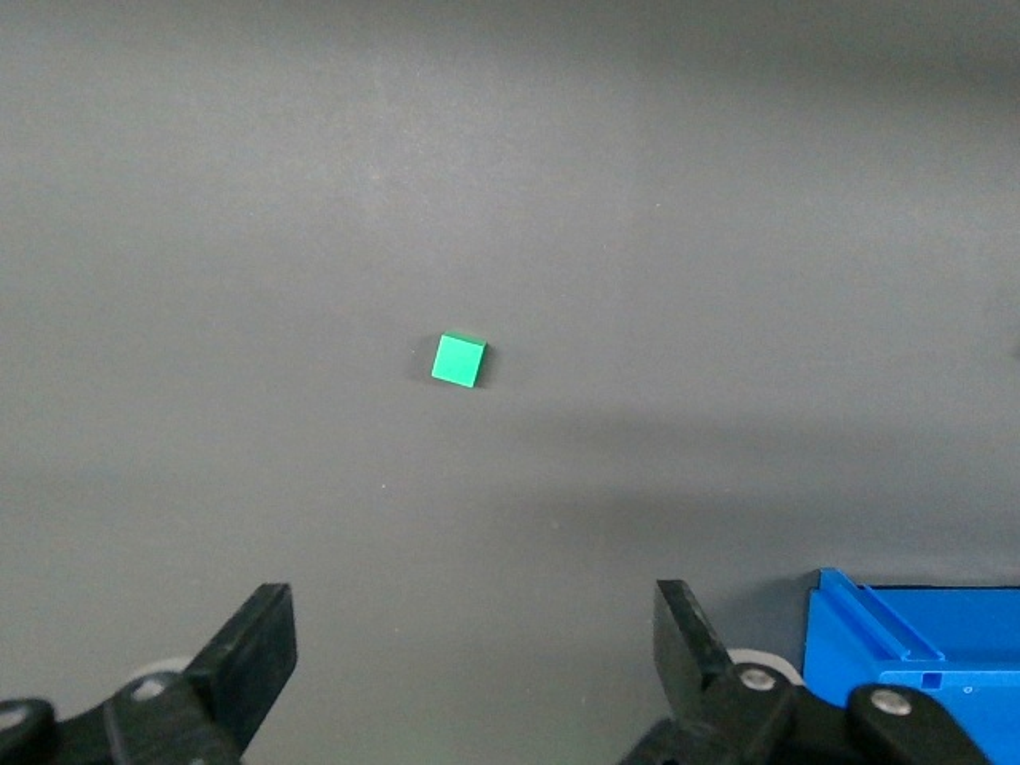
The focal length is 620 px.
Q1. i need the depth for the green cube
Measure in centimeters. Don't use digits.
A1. fifty-two centimetres

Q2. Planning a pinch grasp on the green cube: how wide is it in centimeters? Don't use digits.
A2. four centimetres

